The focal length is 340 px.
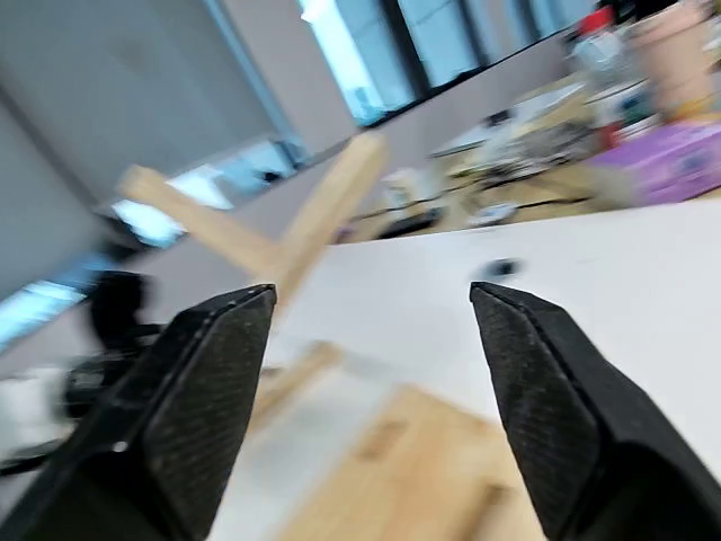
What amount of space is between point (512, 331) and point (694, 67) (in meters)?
0.625

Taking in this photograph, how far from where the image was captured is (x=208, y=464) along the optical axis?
0.215 ft

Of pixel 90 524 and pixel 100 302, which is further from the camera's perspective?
pixel 100 302

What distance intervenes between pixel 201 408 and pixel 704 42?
0.691 metres

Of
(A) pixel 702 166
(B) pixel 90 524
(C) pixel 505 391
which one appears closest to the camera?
(B) pixel 90 524

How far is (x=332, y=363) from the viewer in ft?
1.468

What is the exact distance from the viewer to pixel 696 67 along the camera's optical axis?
0.443m

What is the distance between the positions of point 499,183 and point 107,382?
0.767 metres

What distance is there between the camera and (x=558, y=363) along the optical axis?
6.1cm

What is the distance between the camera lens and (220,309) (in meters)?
0.073

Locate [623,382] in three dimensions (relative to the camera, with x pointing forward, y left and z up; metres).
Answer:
(0.057, -0.042, -0.017)

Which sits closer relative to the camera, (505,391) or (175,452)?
(175,452)

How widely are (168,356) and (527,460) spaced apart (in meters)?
0.073

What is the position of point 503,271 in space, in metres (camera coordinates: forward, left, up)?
(0.437, -0.173, 0.013)

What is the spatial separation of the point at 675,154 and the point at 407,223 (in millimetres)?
535

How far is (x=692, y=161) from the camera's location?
1.189ft

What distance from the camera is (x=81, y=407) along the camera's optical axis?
0.251m

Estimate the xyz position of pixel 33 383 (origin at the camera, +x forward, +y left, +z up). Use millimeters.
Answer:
(249, 246, -76)

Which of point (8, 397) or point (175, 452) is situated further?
point (8, 397)

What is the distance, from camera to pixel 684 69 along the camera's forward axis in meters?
0.450

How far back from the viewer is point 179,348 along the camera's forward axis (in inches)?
2.49

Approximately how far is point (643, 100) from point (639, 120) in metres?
0.024

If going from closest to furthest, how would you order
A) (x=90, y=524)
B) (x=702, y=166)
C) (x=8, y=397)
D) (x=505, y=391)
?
(x=90, y=524), (x=505, y=391), (x=8, y=397), (x=702, y=166)
